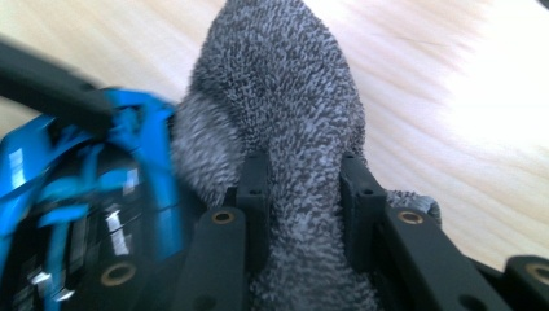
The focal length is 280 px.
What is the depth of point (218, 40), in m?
0.094
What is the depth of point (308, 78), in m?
0.080
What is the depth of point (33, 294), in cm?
7.5
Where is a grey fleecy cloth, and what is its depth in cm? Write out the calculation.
Location: (271, 101)
Endpoints: (175, 164), (361, 150)
Size in the image = √((361 − 175)² + (164 − 150)²) = 187 px
Physical size ≈ 6.1 cm
Depth = focal length × physical size / size in the image = 280 × 6.1 / 187 = 9.1 cm
